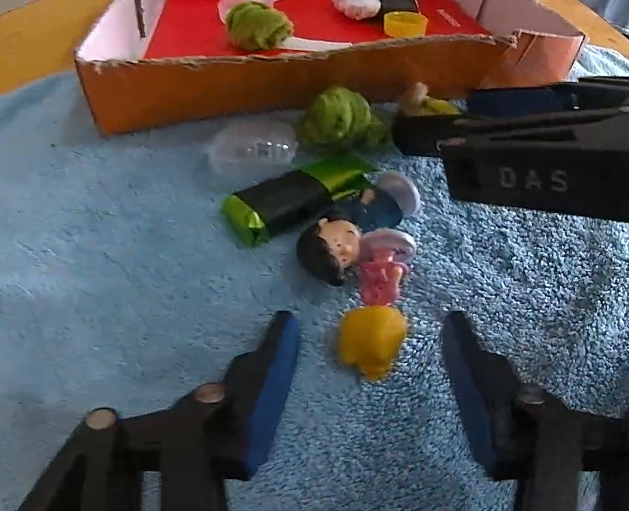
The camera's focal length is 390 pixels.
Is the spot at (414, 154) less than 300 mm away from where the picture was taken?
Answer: yes
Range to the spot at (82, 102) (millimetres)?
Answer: approximately 190 mm
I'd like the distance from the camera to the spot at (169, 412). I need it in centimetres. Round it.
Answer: approximately 8 cm
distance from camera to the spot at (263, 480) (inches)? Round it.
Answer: approximately 4 in
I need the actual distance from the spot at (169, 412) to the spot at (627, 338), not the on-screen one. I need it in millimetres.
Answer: approximately 175 mm
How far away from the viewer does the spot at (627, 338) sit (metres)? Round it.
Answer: approximately 0.13 m
